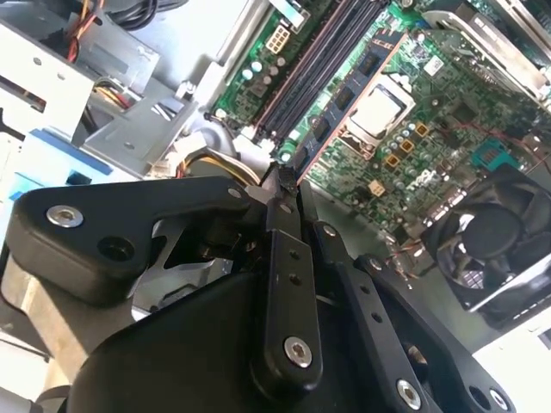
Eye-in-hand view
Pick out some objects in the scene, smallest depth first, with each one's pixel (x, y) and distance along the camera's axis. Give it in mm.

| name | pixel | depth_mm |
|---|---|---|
| black cable | [89, 124] | 212 |
| black cooling fan | [492, 248] | 246 |
| black cable | [142, 21] | 259 |
| green motherboard | [459, 122] | 308 |

